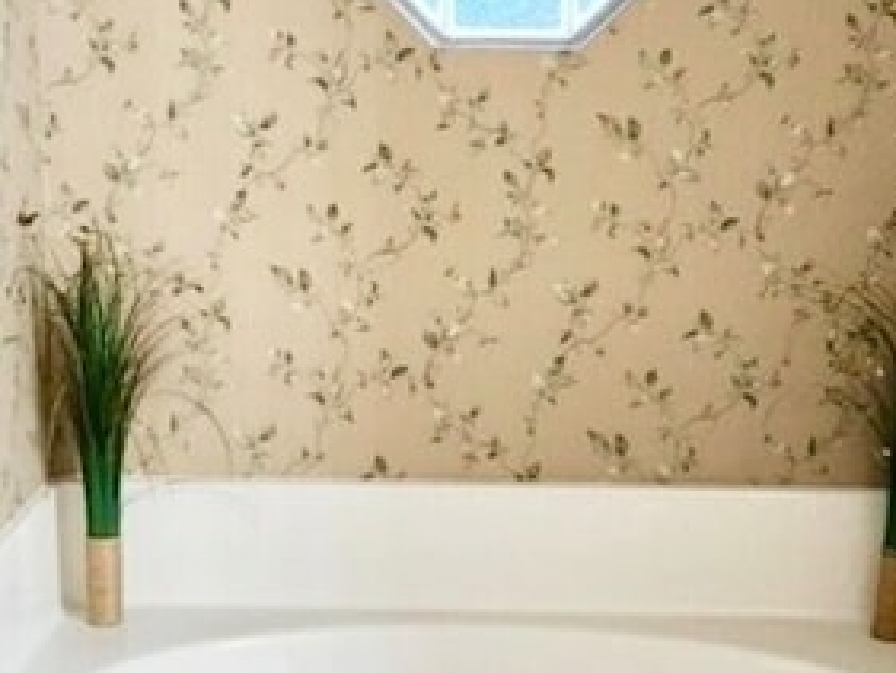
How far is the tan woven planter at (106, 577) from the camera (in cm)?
238.1
